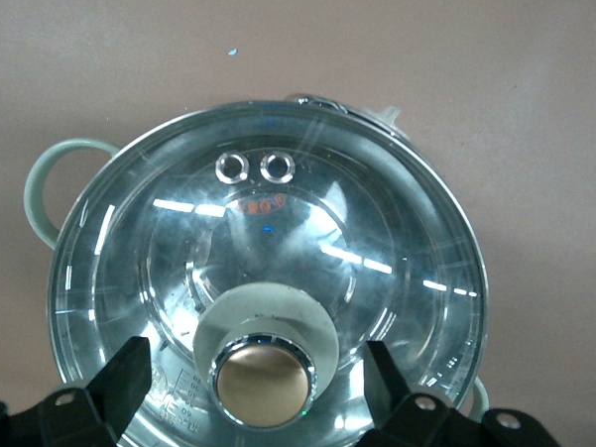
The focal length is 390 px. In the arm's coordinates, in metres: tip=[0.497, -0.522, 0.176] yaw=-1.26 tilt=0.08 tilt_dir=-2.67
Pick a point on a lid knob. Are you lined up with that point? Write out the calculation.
Lid knob: pixel (264, 376)
Going straight down, the gripper lands at: (257, 362)
Gap right in the image: about 0.003 m
Gap up in the image: about 0.002 m
Image right, in the arm's axes = (cos(yaw), sin(yaw)) = (cos(-1.26), sin(-1.26)) = (0.306, -0.952)
Image up, in the arm's axes = (-sin(yaw), cos(yaw)) = (0.952, 0.306)
Move = gap right * image right + gap up * image up = 0.003 * (0.306, -0.952) + 0.002 * (0.952, 0.306) = (0.003, -0.002) m
Target = tip + move = (0.497, -0.522) + (0.003, -0.002) = (0.500, -0.524) m
Length of the move = sqrt(0.003^2 + (-0.002)^2) = 0.004 m
Lined up (within 0.02 m)? 0.004 < 0.02, so yes
